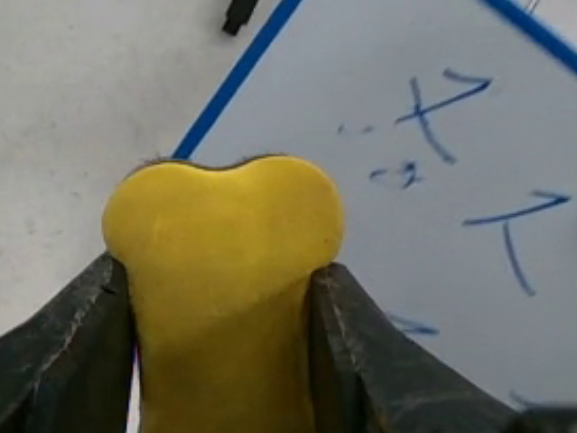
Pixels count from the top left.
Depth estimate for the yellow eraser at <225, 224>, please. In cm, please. 13.7 centimeters
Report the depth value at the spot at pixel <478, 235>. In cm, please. 31.2 centimeters
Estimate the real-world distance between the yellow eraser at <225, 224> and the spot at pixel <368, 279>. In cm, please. 20.0 centimeters
